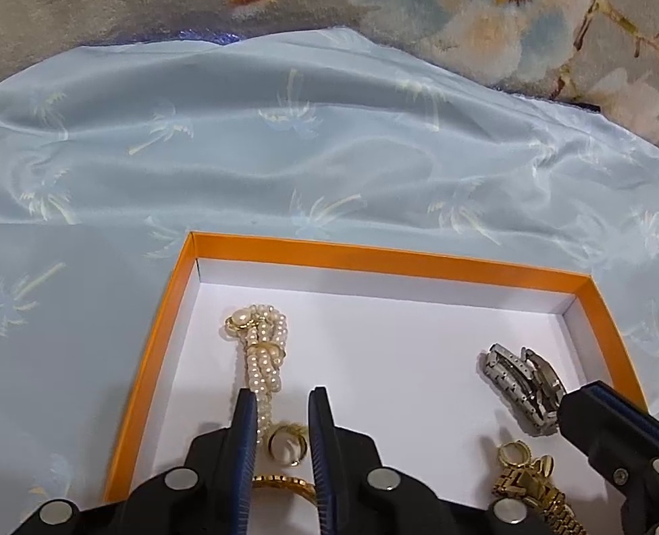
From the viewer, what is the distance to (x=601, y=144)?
0.313 metres

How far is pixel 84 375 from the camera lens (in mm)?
150

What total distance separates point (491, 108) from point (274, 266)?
0.626ft

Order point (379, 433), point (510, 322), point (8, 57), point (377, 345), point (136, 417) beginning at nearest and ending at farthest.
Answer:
point (136, 417) → point (379, 433) → point (377, 345) → point (510, 322) → point (8, 57)

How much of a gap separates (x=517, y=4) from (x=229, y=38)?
9.58 inches

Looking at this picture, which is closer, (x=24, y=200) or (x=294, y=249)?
(x=294, y=249)

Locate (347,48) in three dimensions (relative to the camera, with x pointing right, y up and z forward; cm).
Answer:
(1.6, 15.3, 26.3)

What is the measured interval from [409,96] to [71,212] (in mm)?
227

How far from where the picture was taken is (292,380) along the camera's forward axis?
16.3 centimetres

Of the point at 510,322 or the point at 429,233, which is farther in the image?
the point at 429,233

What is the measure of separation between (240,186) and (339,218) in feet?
0.202

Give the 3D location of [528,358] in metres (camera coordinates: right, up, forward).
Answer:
(0.093, -0.040, 0.173)

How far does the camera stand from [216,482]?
0.238 feet

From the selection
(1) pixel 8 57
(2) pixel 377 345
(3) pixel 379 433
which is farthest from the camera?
(1) pixel 8 57

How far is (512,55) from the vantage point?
0.320 meters

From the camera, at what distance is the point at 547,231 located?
0.256 metres

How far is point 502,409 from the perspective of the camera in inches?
6.51

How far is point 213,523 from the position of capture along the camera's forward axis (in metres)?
0.063

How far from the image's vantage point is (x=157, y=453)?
5.14 inches

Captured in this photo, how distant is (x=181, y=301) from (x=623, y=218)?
0.312 meters

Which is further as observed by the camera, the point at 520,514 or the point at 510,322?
the point at 510,322

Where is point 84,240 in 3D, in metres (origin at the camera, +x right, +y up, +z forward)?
(-0.138, 0.017, 0.206)

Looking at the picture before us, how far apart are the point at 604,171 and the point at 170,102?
1.124ft
